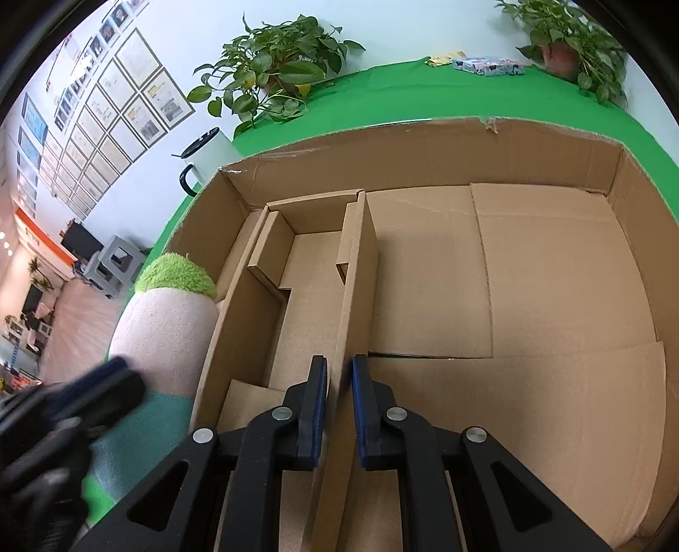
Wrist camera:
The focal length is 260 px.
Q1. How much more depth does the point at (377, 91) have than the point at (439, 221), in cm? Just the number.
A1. 31.1

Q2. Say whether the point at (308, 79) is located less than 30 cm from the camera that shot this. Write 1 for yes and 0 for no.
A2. 0

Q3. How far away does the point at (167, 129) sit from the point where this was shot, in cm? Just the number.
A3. 112.4

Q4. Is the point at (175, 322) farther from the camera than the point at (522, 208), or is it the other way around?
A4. point at (522, 208)

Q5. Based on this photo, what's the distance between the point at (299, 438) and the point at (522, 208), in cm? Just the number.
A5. 26.2

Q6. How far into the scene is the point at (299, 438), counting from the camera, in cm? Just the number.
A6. 7.2

